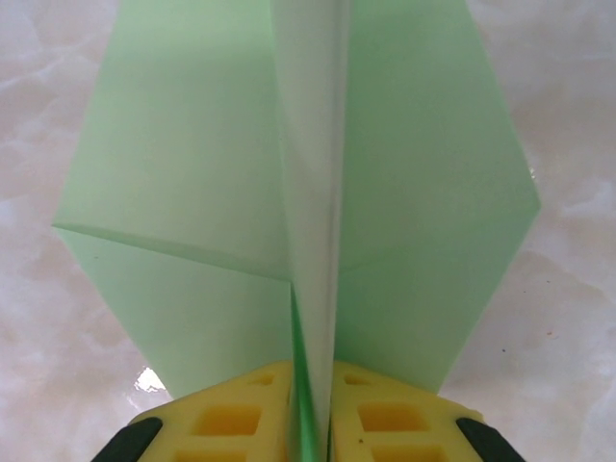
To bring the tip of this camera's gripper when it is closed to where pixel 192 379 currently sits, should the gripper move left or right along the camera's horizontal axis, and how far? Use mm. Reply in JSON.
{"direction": "left", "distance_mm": 33}

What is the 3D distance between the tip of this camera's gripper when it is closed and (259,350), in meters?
0.017

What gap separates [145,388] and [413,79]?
10.7 centimetres

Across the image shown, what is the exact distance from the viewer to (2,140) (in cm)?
9.5

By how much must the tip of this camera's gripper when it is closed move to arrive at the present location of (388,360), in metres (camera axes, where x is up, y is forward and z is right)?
(0.002, 0.007, 0.021)

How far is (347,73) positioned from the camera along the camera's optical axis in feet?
0.294

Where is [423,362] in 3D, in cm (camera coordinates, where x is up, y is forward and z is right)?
(-3.4, 10.1, 3.1)

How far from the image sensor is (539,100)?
0.293ft

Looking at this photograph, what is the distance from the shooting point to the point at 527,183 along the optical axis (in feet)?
0.304

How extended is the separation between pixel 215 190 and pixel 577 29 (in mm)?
93

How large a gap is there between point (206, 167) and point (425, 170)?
0.178 ft

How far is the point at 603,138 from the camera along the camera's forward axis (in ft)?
0.297

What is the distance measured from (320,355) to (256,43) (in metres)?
0.079

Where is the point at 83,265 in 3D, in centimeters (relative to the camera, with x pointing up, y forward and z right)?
(-0.8, 9.9, -6.0)

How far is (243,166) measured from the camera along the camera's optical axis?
9.5 centimetres

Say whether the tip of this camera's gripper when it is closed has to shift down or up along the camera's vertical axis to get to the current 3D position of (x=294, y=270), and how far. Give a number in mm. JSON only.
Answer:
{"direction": "up", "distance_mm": 26}

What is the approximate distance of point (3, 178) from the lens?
96 millimetres

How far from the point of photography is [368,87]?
0.294ft

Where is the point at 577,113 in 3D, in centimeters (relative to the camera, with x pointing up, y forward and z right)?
(2.9, 9.0, 6.4)

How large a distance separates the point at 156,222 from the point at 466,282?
0.081m

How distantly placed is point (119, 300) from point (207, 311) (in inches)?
0.93

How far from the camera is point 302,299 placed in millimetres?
99
